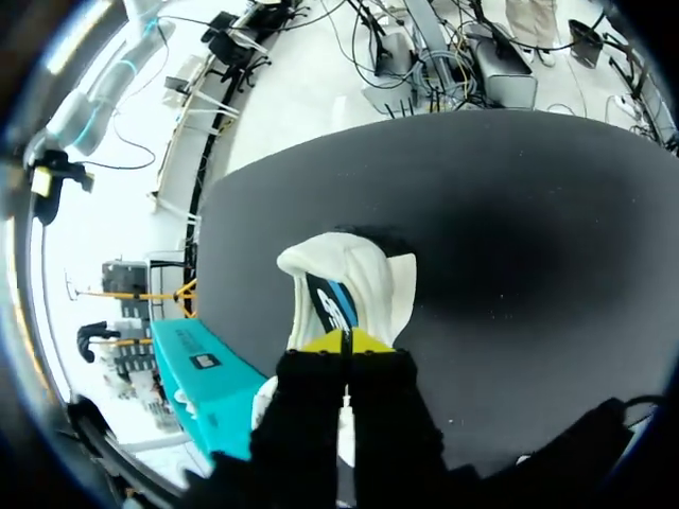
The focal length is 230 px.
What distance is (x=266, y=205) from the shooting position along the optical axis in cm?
36.5

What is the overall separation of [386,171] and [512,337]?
0.22 metres

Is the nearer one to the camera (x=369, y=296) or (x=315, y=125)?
(x=369, y=296)

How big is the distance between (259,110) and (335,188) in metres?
2.42

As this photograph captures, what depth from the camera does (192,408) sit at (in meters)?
0.21

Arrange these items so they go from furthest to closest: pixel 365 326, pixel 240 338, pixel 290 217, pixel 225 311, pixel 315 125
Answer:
pixel 315 125 → pixel 225 311 → pixel 240 338 → pixel 290 217 → pixel 365 326

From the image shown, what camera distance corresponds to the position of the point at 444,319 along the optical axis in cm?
19.5

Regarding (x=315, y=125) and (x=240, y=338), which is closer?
(x=240, y=338)

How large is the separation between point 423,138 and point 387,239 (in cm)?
12.4

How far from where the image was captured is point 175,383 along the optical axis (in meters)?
0.46

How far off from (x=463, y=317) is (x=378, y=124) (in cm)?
24.7

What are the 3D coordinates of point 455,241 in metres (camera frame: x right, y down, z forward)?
(0.107, -0.008, 0.196)

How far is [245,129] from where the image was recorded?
209.5 cm

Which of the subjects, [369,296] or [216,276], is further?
[216,276]

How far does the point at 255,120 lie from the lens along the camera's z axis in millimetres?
1993

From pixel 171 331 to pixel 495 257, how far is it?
2.173 ft

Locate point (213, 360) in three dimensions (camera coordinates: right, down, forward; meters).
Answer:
(-0.261, 0.221, 0.353)

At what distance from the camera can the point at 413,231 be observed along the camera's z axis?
0.726ft

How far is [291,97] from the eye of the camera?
167.2 centimetres

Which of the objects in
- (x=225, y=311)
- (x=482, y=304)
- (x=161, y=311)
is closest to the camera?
(x=482, y=304)

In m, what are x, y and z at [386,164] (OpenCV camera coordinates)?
(0.050, -0.099, 0.244)

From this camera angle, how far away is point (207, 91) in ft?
7.55

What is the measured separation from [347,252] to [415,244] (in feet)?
0.31
